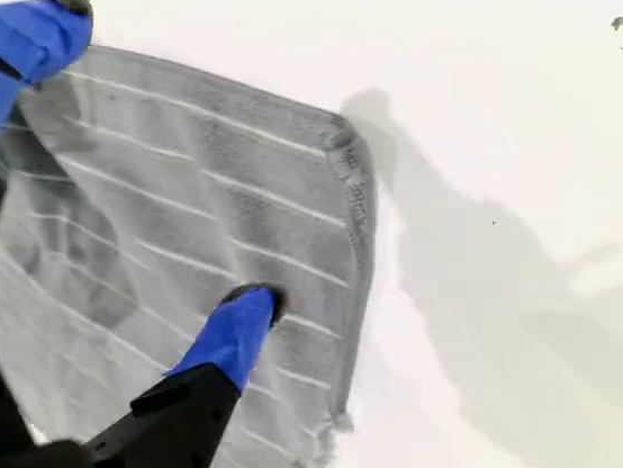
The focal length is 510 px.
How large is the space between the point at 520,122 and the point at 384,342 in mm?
106

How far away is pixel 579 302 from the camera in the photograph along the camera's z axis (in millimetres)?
179

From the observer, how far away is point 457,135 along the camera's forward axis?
0.192 meters

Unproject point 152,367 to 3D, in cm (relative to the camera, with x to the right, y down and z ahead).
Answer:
(-9.5, 7.9, 30.1)

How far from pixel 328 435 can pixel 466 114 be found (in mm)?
164

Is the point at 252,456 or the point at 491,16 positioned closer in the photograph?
the point at 491,16

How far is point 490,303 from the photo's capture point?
0.642 feet

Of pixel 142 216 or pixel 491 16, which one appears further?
pixel 142 216

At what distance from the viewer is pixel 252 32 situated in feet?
0.780

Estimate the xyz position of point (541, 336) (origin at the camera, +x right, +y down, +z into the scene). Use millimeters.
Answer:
(85, 38, 188)

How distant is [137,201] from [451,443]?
0.188 meters

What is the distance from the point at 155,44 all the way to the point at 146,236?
0.101m

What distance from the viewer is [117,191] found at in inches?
10.49

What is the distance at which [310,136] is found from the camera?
0.215 metres

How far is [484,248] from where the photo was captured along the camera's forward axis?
194mm

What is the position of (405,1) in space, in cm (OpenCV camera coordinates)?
(3.6, -8.9, 19.8)

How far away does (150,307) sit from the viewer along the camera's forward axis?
0.931 ft

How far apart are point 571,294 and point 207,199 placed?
0.157m

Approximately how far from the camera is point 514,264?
18.9 cm

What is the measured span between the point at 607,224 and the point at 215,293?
0.554 feet
